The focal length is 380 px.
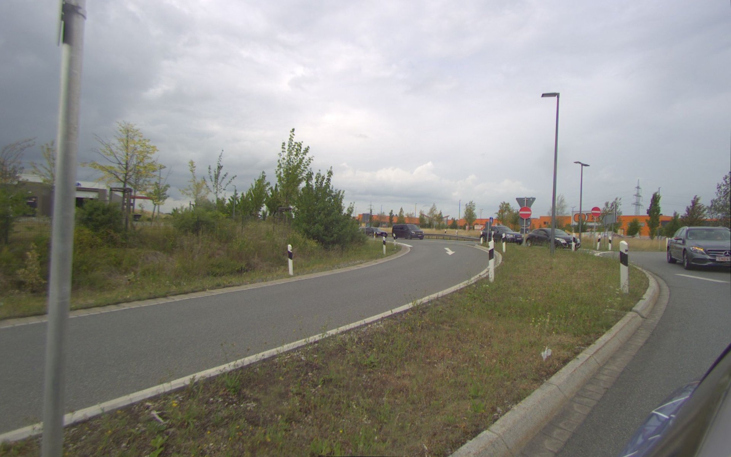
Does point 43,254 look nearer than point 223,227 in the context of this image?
Yes

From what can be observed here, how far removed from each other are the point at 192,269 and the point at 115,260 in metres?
2.28

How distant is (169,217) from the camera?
15.6 m

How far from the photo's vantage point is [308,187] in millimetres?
23474

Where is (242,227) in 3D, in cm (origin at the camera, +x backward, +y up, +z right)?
(-1812, -16, -565)

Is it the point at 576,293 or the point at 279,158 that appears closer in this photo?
the point at 576,293

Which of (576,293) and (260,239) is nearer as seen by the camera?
(576,293)

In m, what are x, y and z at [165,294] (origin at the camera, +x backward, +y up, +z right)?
(-8.85, -1.58, -4.58)

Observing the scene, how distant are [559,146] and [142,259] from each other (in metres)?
17.3

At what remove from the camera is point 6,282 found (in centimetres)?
936

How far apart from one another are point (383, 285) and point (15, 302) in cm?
782

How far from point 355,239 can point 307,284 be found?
1503 cm

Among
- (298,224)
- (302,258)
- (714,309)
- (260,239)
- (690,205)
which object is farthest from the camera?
(690,205)

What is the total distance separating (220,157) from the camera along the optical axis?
1257 inches

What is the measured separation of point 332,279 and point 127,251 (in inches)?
277

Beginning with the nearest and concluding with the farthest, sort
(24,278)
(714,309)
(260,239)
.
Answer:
(714,309) < (24,278) < (260,239)

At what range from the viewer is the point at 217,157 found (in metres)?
31.8

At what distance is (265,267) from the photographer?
15681 mm

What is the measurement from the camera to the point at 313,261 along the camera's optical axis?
55.6ft

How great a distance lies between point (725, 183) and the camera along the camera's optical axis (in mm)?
46056

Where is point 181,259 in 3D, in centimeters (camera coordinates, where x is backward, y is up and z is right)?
(-1321, -120, -628)

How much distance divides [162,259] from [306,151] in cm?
1397

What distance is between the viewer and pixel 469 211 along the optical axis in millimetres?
71764
